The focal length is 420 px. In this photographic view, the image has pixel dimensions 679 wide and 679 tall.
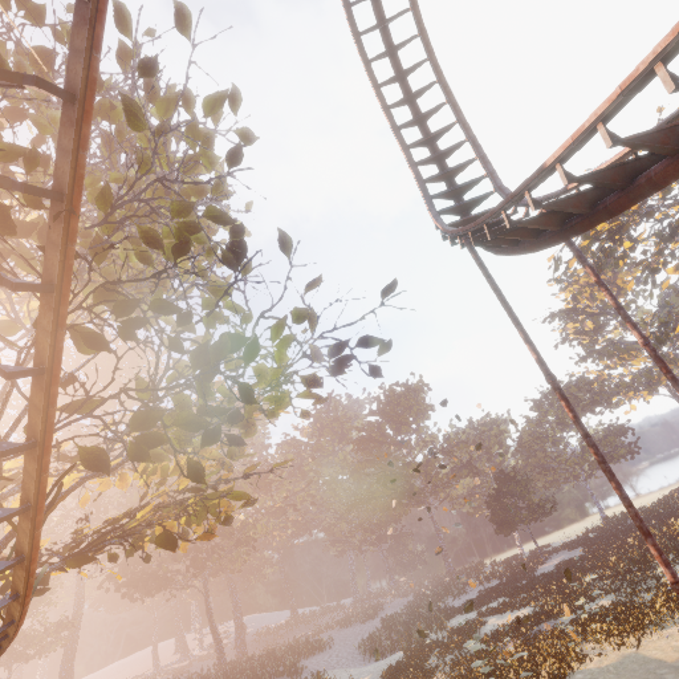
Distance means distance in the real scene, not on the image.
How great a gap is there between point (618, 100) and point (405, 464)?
5044 centimetres

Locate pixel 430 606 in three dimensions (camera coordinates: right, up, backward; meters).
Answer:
(2.76, -8.07, -12.44)

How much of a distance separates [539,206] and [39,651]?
2152 inches

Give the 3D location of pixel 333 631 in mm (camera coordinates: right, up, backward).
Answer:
(-637, -35950, -51014)

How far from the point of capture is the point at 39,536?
18.3 feet

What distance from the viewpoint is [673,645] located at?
45.8ft

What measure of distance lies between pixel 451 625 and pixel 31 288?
3478cm

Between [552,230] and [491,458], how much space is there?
6568 centimetres

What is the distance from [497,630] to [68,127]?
2808 cm

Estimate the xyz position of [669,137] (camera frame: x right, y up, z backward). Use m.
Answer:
(4.39, 2.68, -5.56)

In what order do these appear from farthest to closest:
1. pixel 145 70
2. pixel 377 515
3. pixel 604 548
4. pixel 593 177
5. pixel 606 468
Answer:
pixel 377 515
pixel 604 548
pixel 606 468
pixel 593 177
pixel 145 70

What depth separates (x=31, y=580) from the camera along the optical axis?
591cm

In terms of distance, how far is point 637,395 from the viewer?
5263cm

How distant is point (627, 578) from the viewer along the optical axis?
73.5 ft

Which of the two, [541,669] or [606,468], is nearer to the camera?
[606,468]

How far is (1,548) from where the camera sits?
315 inches

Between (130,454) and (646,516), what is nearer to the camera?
(130,454)

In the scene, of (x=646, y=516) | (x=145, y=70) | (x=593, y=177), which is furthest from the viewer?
(x=646, y=516)

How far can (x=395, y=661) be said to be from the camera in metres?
25.8

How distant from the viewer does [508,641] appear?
21093 mm

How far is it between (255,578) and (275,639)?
54.2ft

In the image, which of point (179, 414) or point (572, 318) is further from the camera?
point (572, 318)

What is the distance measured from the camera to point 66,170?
430 cm
